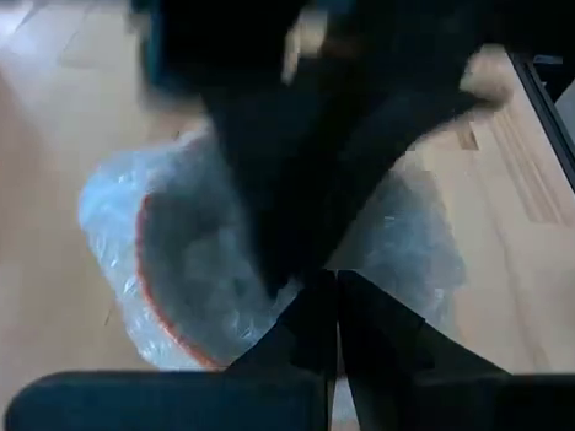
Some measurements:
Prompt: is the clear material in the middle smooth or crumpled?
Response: crumpled and wrinkly

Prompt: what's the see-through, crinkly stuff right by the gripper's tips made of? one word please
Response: plastic

Prompt: please estimate depth for the bubble wrap at (x=397, y=251)
In mm, please.
Response: Around 130 mm

Prompt: Pixel (x=128, y=242) to pixel (x=11, y=174), how far? In mm, please.
Response: Around 161 mm

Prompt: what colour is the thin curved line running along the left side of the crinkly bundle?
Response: it's orange.

